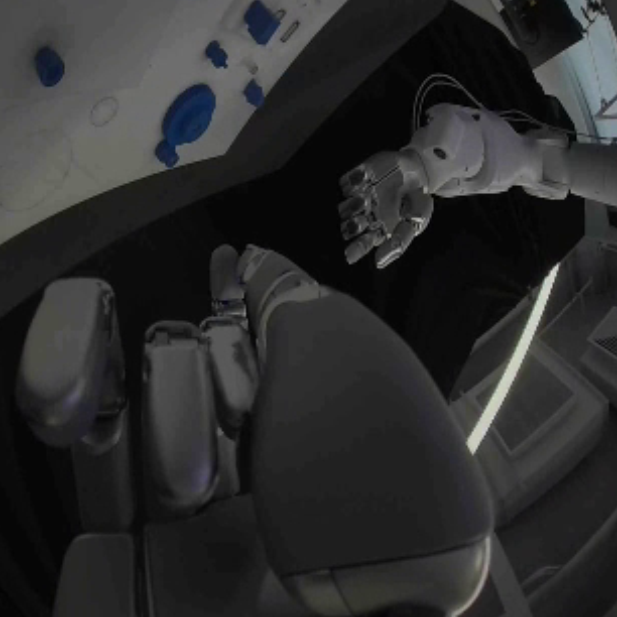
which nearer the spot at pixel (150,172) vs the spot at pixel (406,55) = The spot at pixel (150,172).
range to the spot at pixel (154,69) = 15.2 centimeters.
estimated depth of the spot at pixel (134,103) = 16.3 centimeters.
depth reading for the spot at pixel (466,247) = 110.2 centimeters.
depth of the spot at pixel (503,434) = 201.5 centimeters.
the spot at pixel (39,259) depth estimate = 18.7 centimeters.
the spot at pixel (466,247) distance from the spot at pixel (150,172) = 122.2 centimeters.
